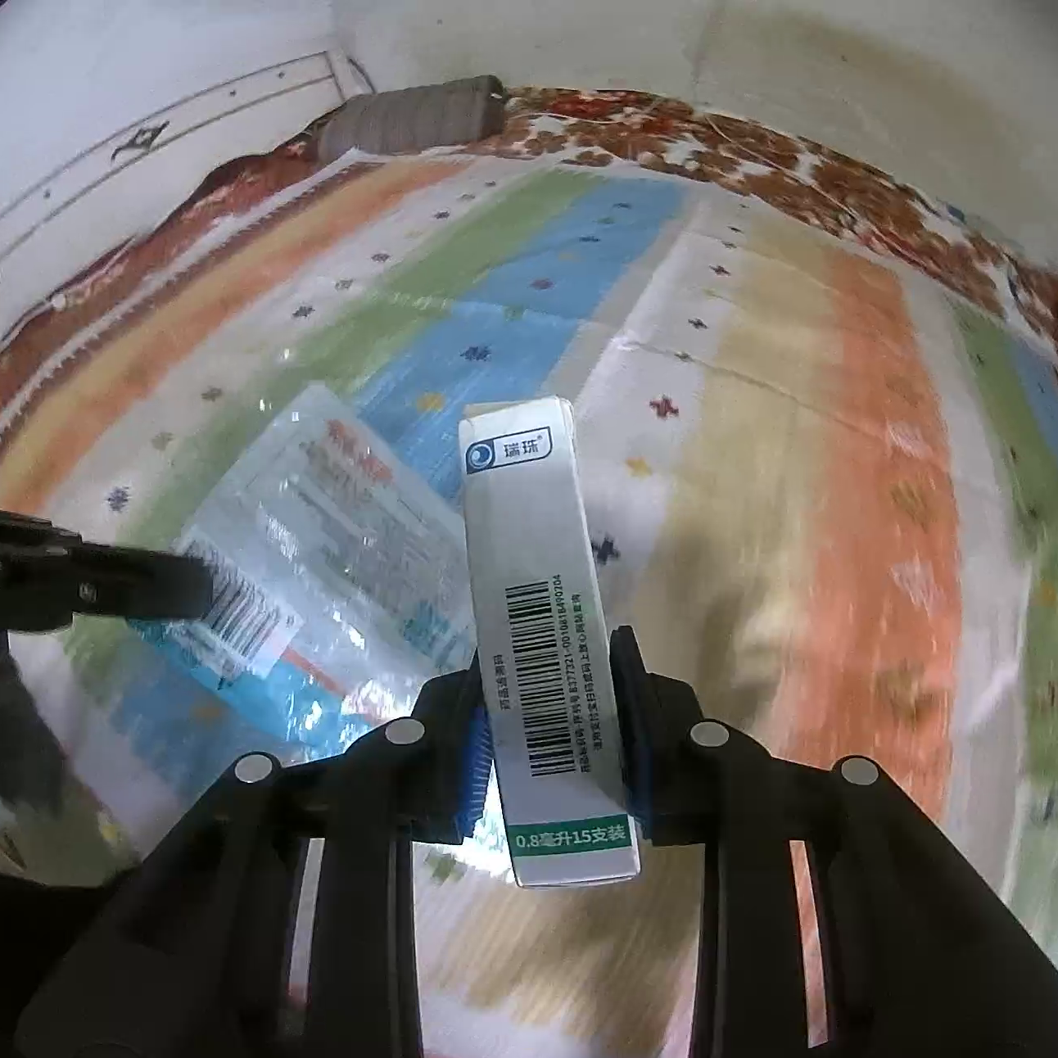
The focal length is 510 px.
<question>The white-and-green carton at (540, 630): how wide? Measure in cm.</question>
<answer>Roughly 2.5 cm</answer>
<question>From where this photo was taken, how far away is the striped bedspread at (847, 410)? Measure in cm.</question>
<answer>Roughly 33.3 cm</answer>
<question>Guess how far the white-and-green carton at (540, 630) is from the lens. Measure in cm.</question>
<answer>Roughly 9.0 cm</answer>
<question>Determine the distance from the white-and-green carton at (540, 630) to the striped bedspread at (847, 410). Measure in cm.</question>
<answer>Roughly 34.7 cm</answer>
